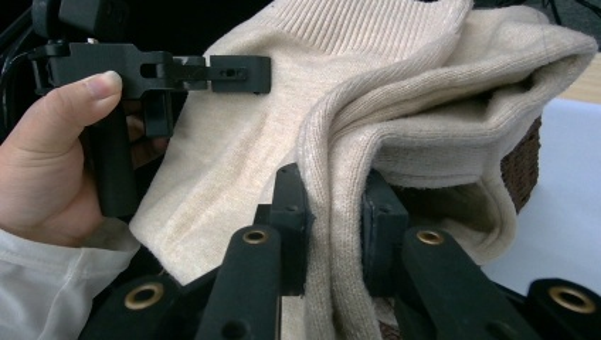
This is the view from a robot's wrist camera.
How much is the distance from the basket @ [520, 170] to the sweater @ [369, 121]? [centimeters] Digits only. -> 24.6
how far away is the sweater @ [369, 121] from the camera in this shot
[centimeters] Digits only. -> 11.1
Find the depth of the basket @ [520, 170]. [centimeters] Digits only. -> 28.0
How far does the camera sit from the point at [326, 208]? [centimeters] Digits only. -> 9.3
